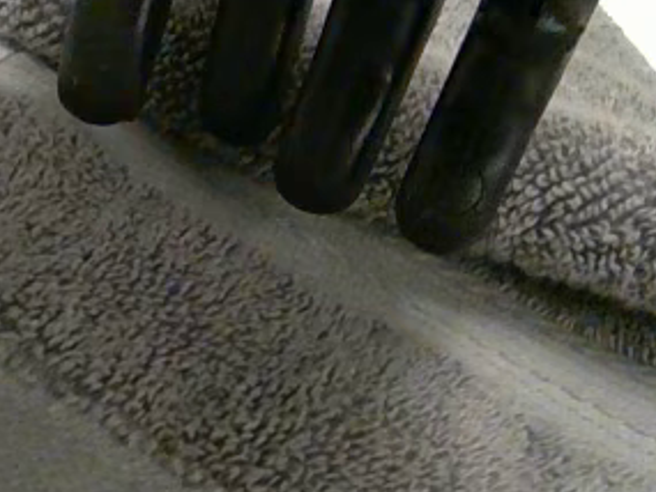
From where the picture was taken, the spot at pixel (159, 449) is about 11.5 centimetres away.
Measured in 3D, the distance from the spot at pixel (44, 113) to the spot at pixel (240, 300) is 4.7 centimetres.
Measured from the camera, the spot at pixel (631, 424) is 16.7 centimetres away.
